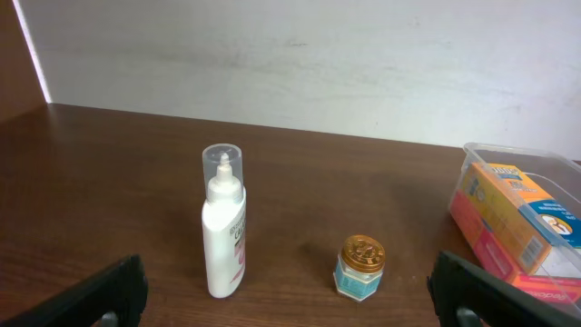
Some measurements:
What's the end-to-end length of the small gold-lidded jar, in mm? Digits only. 61
Quick check: the small gold-lidded jar wider than 23 mm? Yes
How much jaw opening does the white bottle require, in mm? Digits only. 34
Tell me how far into the scene the small gold-lidded jar sits, measured from the camera. Give it in mm. Digits only. 264
